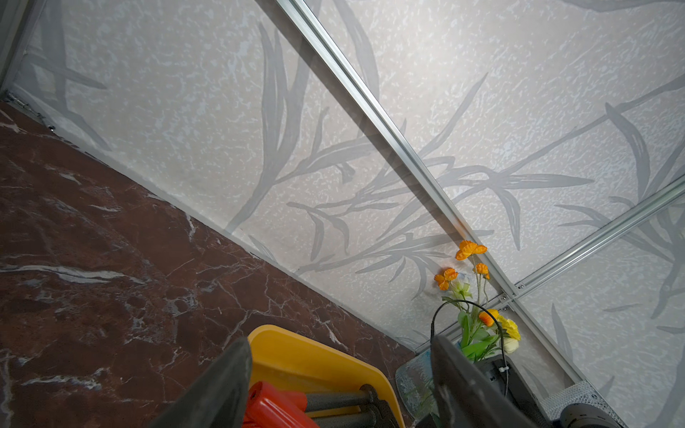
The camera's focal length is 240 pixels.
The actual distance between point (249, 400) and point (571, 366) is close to 82.6 centimeters.
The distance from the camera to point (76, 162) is 36.7 centimeters.
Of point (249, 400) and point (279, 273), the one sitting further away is point (279, 273).
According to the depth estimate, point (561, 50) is 46.4 centimeters from the camera.
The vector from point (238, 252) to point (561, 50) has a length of 74.5 centimeters.
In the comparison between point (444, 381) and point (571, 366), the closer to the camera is point (444, 381).
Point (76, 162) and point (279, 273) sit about 38.8 centimeters from each other.
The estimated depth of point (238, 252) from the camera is 50.8 centimeters.
